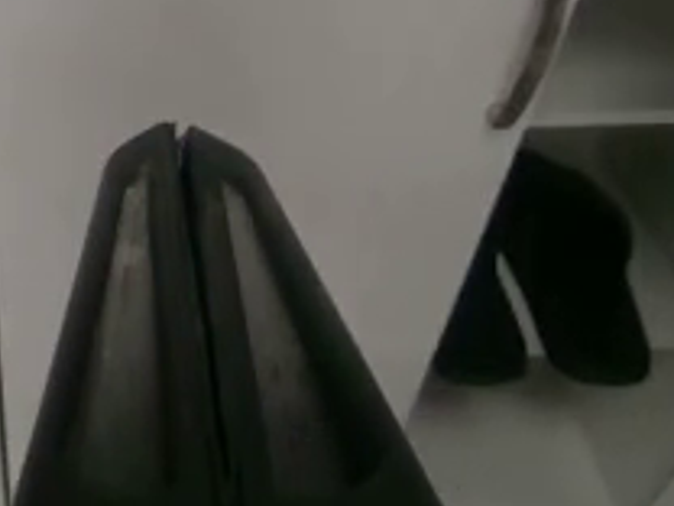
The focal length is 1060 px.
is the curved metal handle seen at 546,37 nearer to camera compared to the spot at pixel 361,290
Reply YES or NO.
YES

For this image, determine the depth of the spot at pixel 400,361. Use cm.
Looks like 69.2cm.

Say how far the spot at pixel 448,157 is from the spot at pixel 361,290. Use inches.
I'd say 4.1in.

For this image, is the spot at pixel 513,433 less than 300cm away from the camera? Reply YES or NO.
YES

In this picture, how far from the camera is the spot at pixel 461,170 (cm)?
Approximately 57.0cm.

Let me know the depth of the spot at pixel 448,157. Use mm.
About 558mm.

